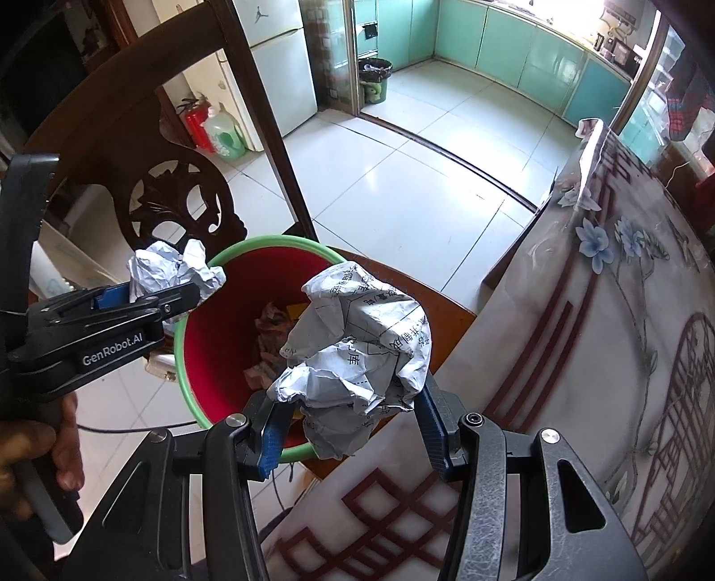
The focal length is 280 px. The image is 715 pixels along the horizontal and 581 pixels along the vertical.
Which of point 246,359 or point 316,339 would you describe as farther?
point 246,359

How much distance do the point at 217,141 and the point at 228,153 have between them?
104mm

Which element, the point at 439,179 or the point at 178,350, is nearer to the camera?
the point at 178,350

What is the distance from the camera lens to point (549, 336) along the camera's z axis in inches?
6.67

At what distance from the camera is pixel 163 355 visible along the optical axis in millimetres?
359

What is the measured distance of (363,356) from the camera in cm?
8.8

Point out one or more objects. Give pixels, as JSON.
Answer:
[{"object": "flowered cloth", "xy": [603, 358]}]

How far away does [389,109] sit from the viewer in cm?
141.3

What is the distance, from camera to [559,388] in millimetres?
154

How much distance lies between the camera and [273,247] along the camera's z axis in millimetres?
305

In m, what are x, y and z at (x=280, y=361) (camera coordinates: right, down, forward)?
(-0.105, 0.098, 0.382)

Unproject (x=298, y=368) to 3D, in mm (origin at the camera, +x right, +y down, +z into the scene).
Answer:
(-18, 25, 87)

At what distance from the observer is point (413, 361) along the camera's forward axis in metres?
0.090

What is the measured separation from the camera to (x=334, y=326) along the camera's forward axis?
0.309ft

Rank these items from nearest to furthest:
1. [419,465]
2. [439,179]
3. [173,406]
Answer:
[419,465] < [173,406] < [439,179]

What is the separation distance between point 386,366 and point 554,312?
17.3cm

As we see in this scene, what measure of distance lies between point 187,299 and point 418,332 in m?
0.151

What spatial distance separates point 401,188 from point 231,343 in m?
1.031
